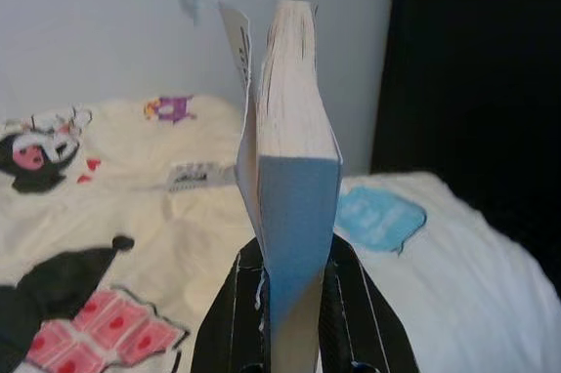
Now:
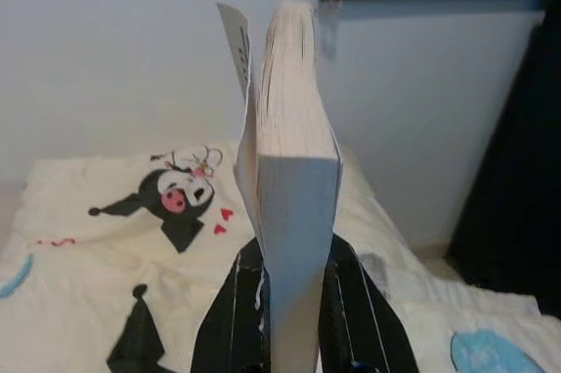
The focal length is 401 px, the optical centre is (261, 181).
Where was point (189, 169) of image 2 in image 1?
[51, 130]
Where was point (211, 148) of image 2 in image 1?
[80, 110]
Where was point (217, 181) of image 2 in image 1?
[85, 137]
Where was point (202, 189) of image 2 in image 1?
[65, 145]
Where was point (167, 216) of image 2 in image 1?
[20, 173]
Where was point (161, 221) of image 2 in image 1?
[13, 178]
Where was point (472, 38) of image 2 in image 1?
out of view
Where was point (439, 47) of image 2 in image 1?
[309, 2]
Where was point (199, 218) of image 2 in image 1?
[61, 171]
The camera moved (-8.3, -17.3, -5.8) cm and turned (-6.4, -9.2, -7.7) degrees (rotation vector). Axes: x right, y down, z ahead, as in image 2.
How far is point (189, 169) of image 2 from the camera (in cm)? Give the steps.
In image 1: (51, 130)
Lens distortion: small
Without the rotation = (51, 130) rotated by (6.4, 9.2, 7.7) degrees = (134, 66)
Shift in y = 66 - 169 = -103 px
Pixels from centre = 66 - 181 = -115 px
Depth = (focal length * move down - pixels from centre * move ahead) / shift = (401 * (-17.3) - (-115) * (-5.8)) / (-103) = (-6937.3 - 667) / (-103) = -7604.3 / (-103) = 73.8 cm
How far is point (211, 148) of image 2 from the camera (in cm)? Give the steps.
In image 1: (80, 110)
Lens distortion: small
Without the rotation = (80, 110) rotated by (6.4, 9.2, 7.7) degrees = (162, 49)
Shift in y = 49 - 148 = -99 px
Pixels from centre = 49 - 181 = -132 px
Depth = (focal length * move down - pixels from centre * move ahead) / shift = (401 * (-17.3) - (-132) * (-5.8)) / (-99) = (-6937.3 - 765.6) / (-99) = -7702.9 / (-99) = 77.8 cm
